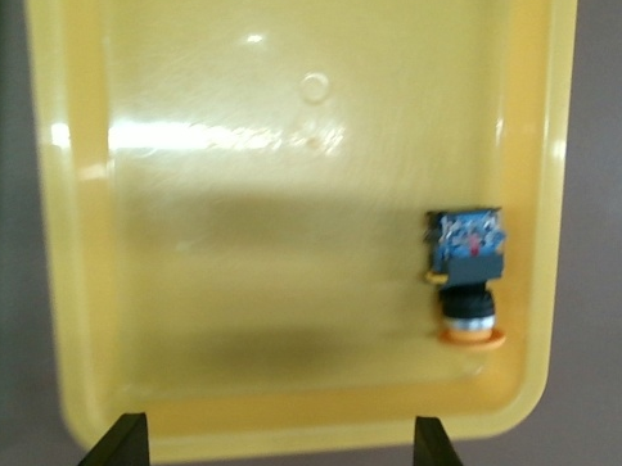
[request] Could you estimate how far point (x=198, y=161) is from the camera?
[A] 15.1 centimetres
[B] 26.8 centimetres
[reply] B
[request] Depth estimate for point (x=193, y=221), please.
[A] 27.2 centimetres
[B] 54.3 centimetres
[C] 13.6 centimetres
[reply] A
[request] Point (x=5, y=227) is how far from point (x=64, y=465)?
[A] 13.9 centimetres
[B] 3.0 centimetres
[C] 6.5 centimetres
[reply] A
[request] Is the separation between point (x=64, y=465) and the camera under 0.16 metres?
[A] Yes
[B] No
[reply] B
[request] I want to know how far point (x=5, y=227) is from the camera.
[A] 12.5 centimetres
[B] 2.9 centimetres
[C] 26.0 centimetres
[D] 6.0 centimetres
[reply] C
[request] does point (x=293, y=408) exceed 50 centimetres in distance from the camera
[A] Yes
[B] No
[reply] B
